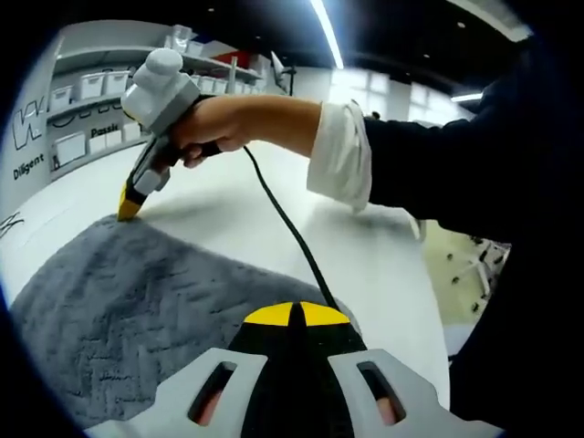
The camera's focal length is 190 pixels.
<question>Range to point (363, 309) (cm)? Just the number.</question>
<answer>13</answer>
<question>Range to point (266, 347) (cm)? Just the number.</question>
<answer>7</answer>
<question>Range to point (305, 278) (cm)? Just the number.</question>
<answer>15</answer>
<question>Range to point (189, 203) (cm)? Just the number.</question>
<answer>25</answer>
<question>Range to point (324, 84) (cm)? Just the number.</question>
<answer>465</answer>
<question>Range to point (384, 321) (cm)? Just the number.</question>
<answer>12</answer>
